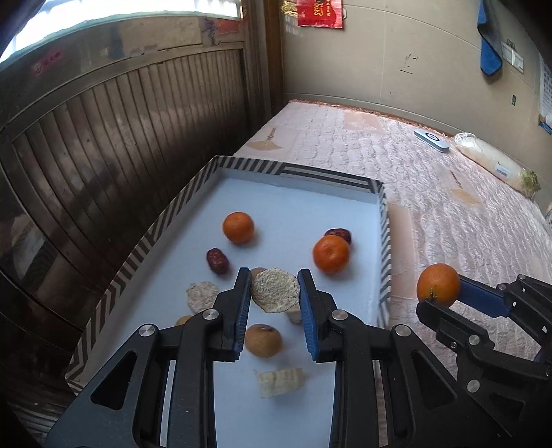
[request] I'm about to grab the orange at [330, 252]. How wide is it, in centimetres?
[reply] 3.2
